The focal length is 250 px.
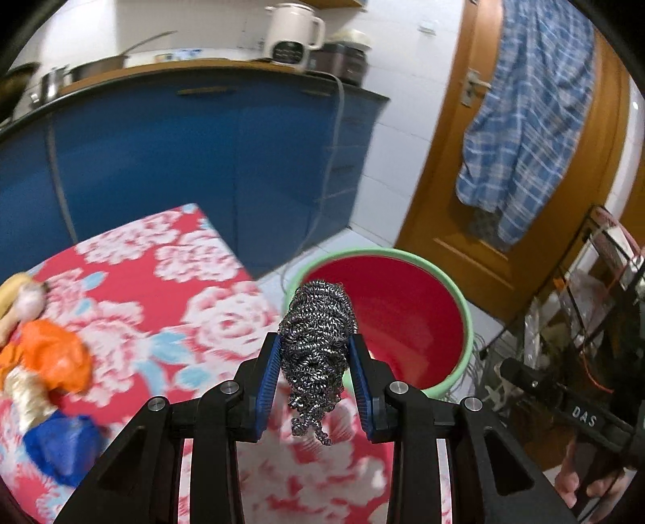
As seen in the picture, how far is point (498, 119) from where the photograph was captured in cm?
62.5

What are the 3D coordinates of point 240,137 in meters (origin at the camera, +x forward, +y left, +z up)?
(0.564, 0.204, 0.366)

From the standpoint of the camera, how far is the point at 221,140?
1.728 ft

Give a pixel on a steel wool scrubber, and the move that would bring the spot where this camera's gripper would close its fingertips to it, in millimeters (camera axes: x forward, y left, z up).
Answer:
(317, 343), offset (-23, 0, 5)

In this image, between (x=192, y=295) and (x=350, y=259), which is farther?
(x=350, y=259)

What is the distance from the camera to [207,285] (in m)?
0.248

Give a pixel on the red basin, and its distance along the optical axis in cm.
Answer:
(407, 319), 40.9 cm

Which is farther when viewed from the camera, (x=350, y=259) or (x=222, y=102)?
(x=222, y=102)

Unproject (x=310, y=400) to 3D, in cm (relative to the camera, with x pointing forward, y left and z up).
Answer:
(10.0, 0.3, -5.5)

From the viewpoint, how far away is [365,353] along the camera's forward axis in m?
0.100

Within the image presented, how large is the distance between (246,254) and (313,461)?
78.7cm

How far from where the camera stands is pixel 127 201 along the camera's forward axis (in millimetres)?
415

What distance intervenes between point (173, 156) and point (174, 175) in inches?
1.91

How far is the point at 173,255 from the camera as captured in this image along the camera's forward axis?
273 mm

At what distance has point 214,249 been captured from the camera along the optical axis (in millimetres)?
294

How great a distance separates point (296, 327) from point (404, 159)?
1.179 metres

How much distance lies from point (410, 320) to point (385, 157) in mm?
974

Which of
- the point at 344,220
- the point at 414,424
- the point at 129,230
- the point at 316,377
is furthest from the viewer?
the point at 344,220

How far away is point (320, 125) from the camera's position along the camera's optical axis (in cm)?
76.7
